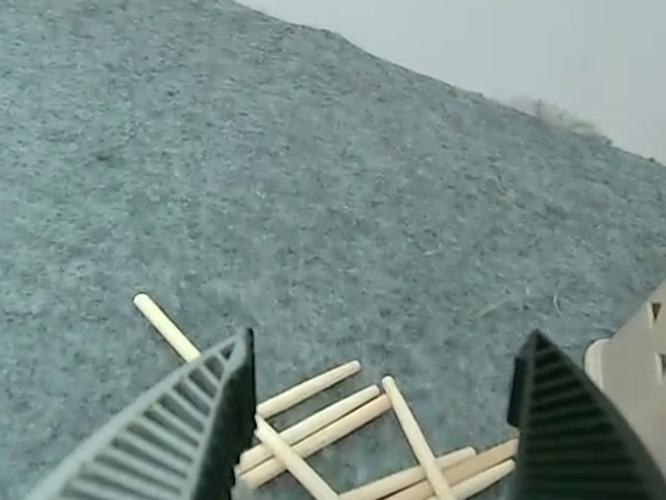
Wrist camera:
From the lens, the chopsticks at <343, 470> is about 21.2 centimetres away.
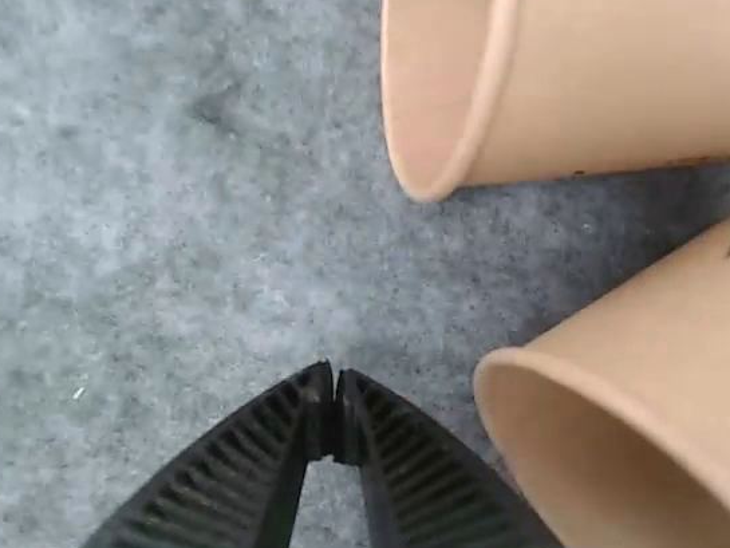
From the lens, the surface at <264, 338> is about 13.8 centimetres away.
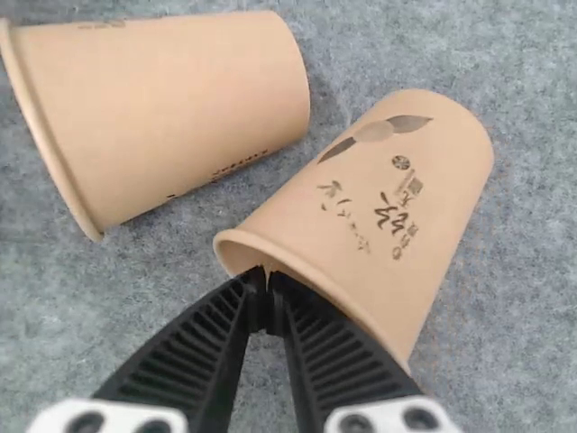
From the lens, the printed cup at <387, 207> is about 12.0 centimetres away.
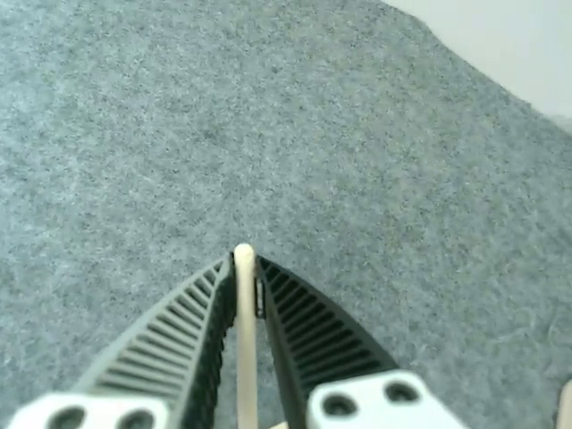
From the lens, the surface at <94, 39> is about 23.3 centimetres away.
